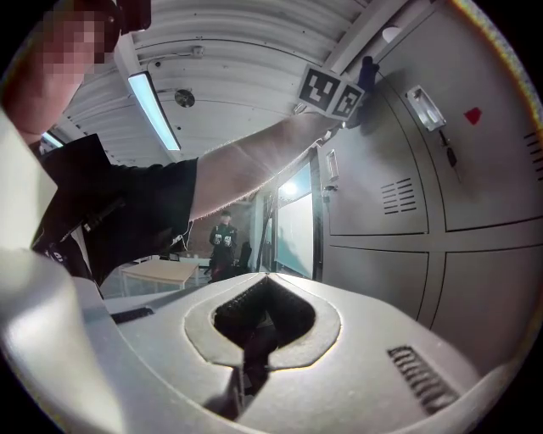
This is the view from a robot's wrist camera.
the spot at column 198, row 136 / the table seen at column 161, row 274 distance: 2273mm
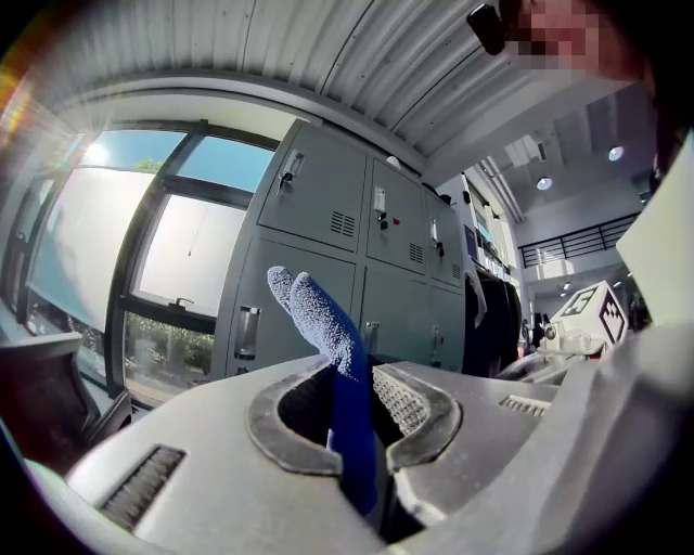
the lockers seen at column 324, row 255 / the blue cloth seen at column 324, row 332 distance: 311mm
